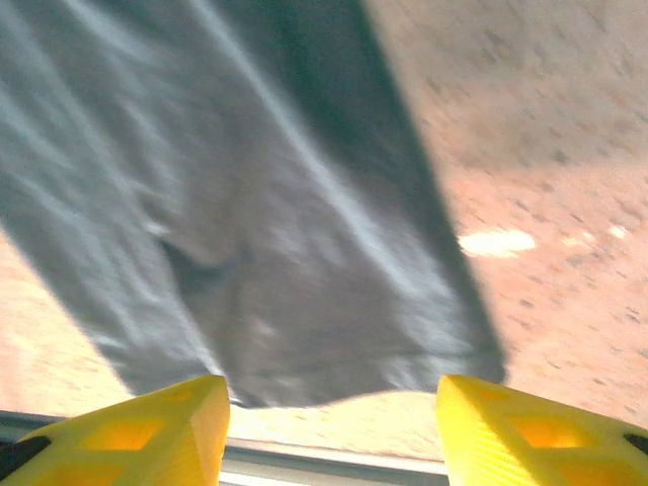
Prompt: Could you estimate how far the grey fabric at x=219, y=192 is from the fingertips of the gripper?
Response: 10.8 centimetres

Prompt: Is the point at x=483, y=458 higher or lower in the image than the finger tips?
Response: lower

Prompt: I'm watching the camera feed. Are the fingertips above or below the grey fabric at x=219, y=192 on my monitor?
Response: below

